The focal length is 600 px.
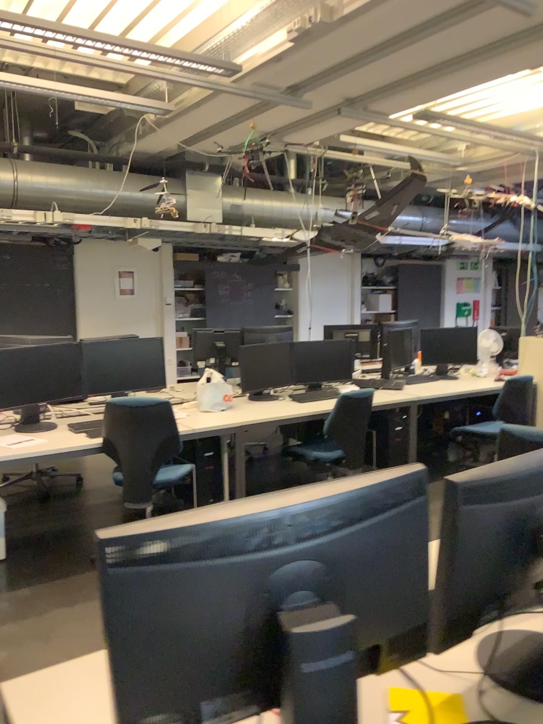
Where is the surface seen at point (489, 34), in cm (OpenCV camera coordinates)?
(107, -161, 297)

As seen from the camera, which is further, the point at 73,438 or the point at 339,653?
the point at 73,438

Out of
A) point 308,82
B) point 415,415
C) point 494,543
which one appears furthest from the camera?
point 415,415

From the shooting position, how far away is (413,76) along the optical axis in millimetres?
3654

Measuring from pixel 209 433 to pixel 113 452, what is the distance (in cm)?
71

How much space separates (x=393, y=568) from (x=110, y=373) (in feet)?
10.6

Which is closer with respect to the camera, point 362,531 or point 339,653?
point 339,653

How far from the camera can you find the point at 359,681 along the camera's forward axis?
4.05ft

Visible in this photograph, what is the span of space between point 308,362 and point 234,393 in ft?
2.57

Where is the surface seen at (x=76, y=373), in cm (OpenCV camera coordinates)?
(-123, 8, 379)

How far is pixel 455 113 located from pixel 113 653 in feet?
14.3

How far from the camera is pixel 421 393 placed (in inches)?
188

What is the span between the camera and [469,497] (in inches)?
44.8

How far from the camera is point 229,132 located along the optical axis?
4.91m

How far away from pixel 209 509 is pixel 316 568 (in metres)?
0.19

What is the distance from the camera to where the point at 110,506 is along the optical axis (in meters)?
4.15

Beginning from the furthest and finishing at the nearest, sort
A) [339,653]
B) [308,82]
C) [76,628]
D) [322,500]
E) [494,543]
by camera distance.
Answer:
[308,82] > [76,628] > [494,543] > [322,500] > [339,653]

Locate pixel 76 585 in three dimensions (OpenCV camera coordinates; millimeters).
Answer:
(-1028, 1181, 3154)

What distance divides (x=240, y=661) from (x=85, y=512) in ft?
11.6

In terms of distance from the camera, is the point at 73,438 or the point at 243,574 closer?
the point at 243,574

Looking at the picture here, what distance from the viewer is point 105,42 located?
3068 millimetres

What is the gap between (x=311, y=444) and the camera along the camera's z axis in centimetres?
427

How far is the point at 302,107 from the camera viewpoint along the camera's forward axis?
4.18 meters
